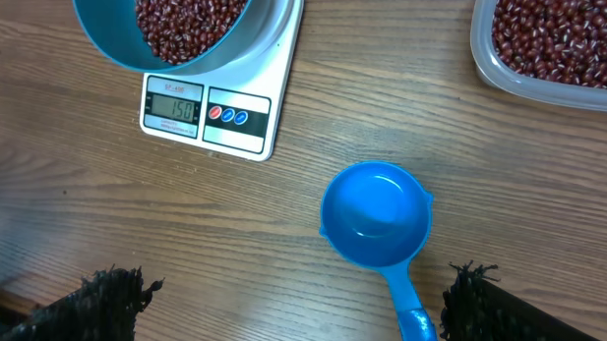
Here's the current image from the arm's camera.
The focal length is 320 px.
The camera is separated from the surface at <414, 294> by 25.1 cm.
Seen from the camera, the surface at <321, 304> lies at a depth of 32.0 cm.
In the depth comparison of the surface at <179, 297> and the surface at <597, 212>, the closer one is the surface at <597, 212>.
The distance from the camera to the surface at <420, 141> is 29.7 cm.
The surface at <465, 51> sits 28.7 cm from the camera.
